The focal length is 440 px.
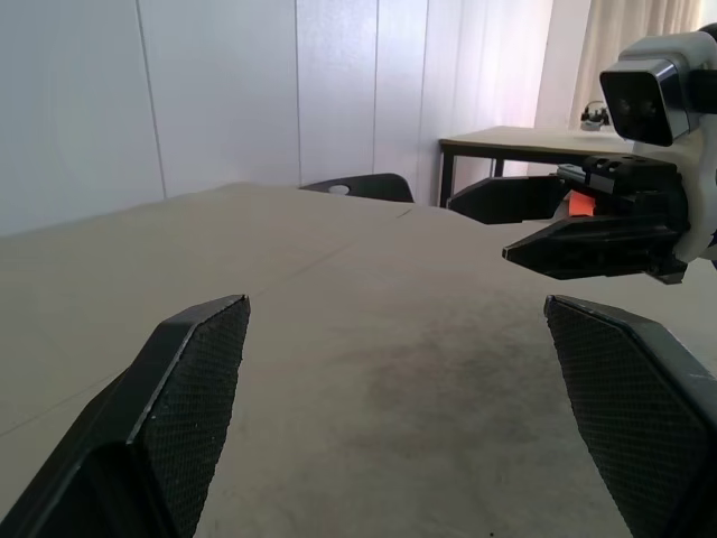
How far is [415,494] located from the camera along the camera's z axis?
195 mm

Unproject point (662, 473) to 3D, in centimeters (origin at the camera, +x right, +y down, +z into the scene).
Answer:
(4.6, 3.0, 6.5)

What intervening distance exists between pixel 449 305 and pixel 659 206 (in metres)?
0.19

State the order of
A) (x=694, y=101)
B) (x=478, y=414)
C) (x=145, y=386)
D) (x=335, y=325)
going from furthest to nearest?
(x=335, y=325) → (x=478, y=414) → (x=694, y=101) → (x=145, y=386)

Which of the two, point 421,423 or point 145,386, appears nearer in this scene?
point 145,386

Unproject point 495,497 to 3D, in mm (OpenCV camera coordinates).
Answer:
(61, 101, 194)

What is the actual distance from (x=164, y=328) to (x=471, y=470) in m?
0.18

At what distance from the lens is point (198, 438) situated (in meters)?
0.07

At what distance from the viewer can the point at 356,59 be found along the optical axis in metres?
1.03

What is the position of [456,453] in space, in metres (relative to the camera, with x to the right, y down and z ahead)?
(0.049, 0.091, 0.218)

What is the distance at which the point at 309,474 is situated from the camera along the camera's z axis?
0.21 m

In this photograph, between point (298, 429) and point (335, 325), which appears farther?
point (335, 325)

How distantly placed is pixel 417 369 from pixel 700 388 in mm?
224

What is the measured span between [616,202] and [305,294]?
251 millimetres

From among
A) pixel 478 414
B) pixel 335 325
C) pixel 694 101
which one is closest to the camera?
pixel 694 101

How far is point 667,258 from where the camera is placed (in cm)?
21.4

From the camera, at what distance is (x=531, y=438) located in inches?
8.93

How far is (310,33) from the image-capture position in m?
0.90

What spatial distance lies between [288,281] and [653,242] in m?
0.29

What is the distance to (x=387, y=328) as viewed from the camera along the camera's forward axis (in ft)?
1.09

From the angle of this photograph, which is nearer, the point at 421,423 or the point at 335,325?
the point at 421,423

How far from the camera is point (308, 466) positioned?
210mm

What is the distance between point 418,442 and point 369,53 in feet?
3.40
